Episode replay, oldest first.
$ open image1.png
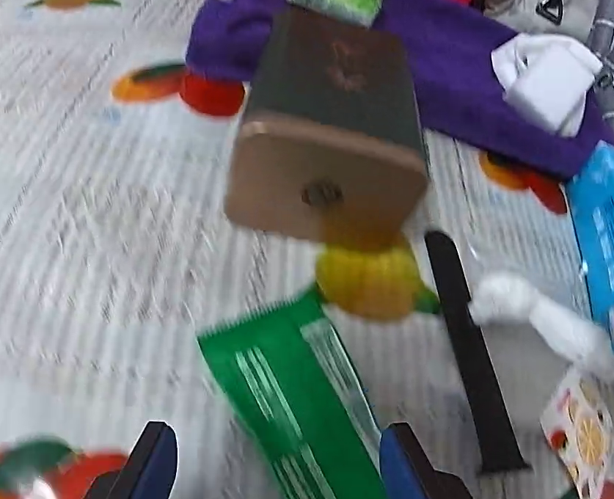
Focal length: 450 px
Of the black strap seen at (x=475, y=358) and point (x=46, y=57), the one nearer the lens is the black strap seen at (x=475, y=358).
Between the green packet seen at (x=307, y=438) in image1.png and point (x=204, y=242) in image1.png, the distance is 9.9 centimetres.
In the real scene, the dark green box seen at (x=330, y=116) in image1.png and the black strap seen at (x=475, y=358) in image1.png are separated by 12.6 centimetres, point to point.
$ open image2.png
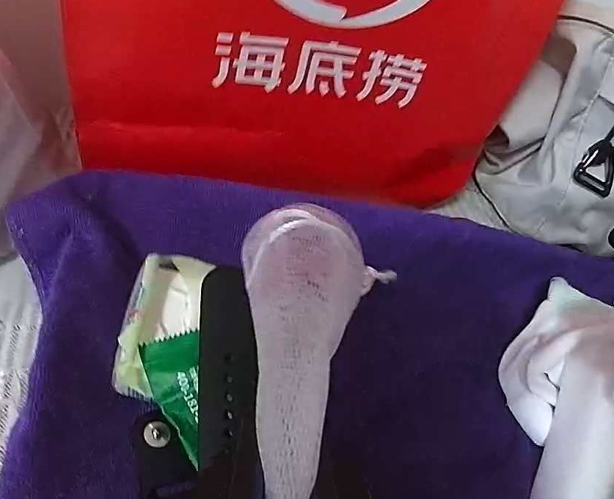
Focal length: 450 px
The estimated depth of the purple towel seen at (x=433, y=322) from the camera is 21.9 centimetres.
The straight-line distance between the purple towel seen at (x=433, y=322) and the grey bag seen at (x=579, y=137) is 17.3 centimetres.
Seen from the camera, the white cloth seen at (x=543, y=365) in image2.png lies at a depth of 19.3 centimetres.
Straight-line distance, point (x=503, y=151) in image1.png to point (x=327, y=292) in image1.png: 18.4 centimetres.
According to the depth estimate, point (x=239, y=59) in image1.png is 26.1 centimetres from the camera.
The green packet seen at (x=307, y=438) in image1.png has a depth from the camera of 15.9 centimetres.
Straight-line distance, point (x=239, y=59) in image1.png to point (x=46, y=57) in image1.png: 14.0 centimetres.
